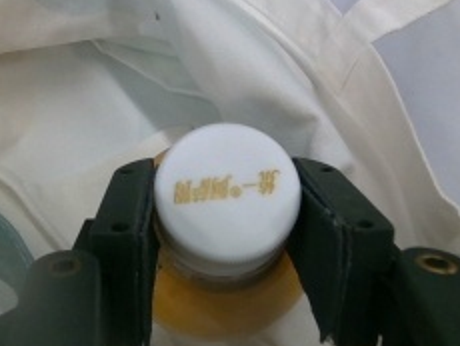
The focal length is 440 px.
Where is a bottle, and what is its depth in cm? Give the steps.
Position in the image: (227, 181)
Opposite edges: (159, 232), (289, 232)
Span in pixels = 289 − 159 = 130 px
Actual span ≈ 2.6 cm
Distance from the camera = focal length × actual span / span in pixels = 440 × 2.6 / 130 = 8.8 cm
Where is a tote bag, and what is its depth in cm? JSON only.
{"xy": [39, 41], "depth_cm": 24.3}
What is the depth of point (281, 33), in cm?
24.7
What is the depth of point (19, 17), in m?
0.230
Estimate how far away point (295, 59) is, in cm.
24.3
